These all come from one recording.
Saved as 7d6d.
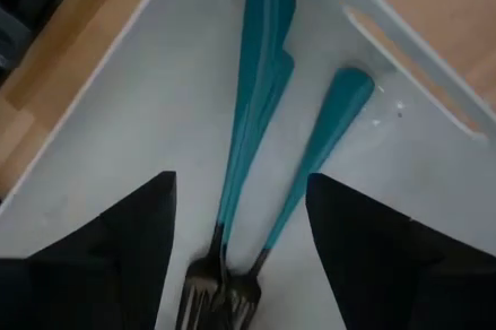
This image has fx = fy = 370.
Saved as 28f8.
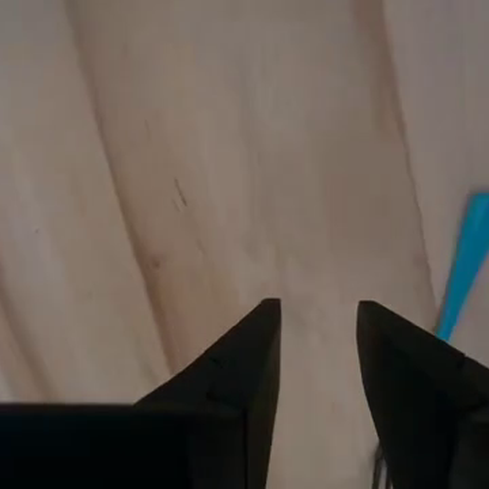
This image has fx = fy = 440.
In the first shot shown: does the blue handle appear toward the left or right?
right
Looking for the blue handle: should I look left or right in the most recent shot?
right
